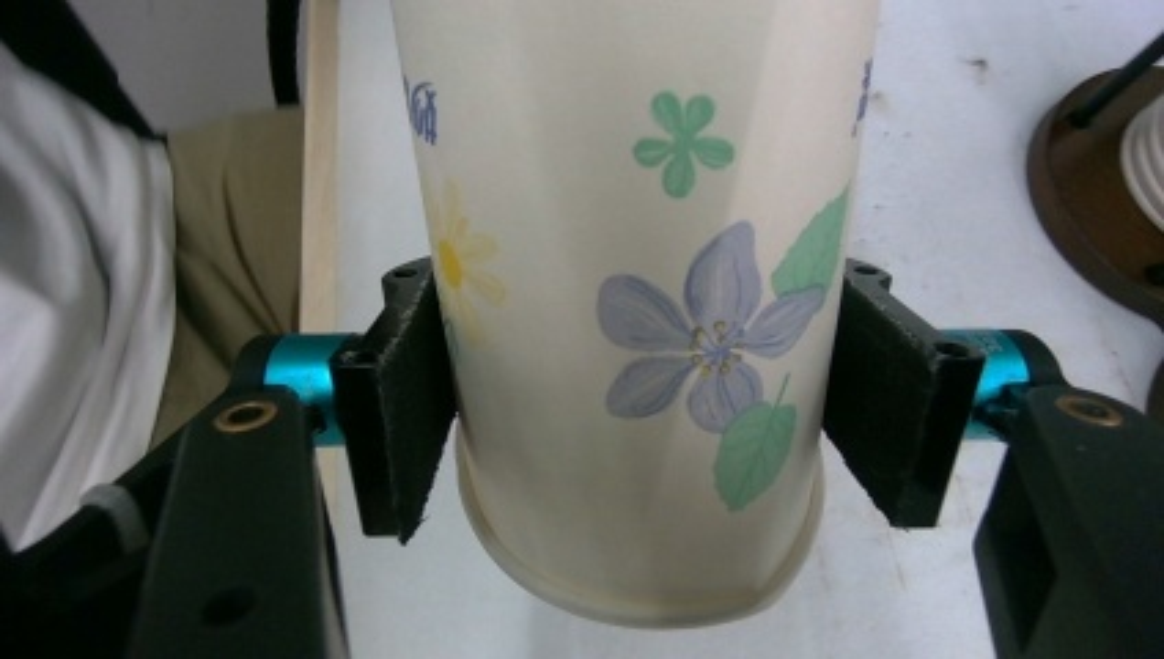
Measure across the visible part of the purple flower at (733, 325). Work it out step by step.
Physical size ≈ 2.9 cm
Edges: (618, 375), (820, 289)
Size in pixels = √((820 − 618)² + (375 − 289)²) = 220 px
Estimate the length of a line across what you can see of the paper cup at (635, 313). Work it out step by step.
Physical size ≈ 5.5 cm
Edges: (446, 313), (835, 313)
Size in pixels = 835 − 446 = 389 px
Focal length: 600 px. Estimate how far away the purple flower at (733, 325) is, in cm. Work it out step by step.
Depth = focal length × physical size / size in pixels = 600 × 2.9 / 220 = 7.9 cm
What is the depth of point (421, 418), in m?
0.090
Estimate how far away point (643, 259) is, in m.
0.069
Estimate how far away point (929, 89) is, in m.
0.239
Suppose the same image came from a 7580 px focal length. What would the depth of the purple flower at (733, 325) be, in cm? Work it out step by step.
Depth = focal length × physical size / size in pixels = 7580 × 2.9 / 220 = 99.9 cm
